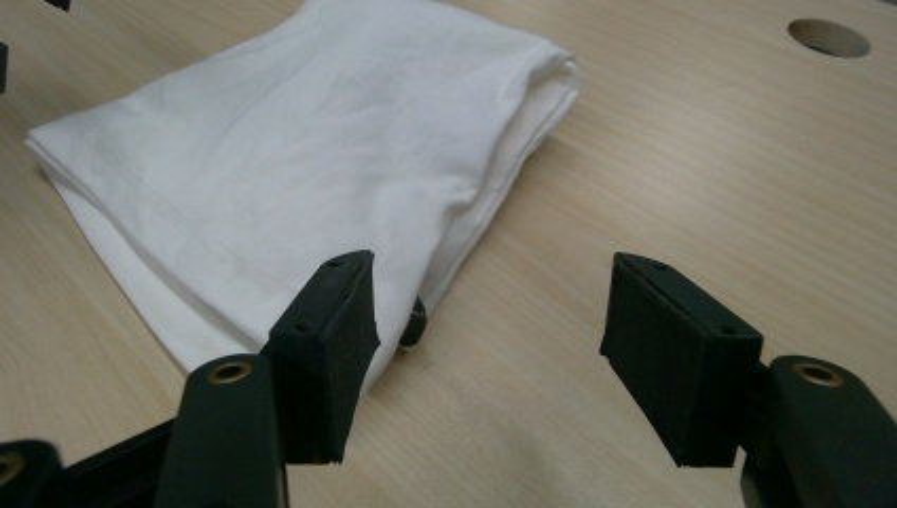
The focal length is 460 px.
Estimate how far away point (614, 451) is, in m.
0.142
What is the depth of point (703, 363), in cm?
7.0
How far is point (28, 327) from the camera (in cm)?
16.0
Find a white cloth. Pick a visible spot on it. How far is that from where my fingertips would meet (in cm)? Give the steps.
Where the fingertips would meet: at (484, 281), depth ≈ 11.2 cm
White cloth: at (335, 142), depth ≈ 17.7 cm
Forward = object depth − fingertip depth = 17.7 − 11.2 = 6.5 cm
Right of the fingertips ≈ -5.2 cm
Down from the fingertips ≈ -4.9 cm
Total distance = √(forward² + right² + down²) = √(6.5² + (-5.2)² + (-4.9)²) = 9.7 cm
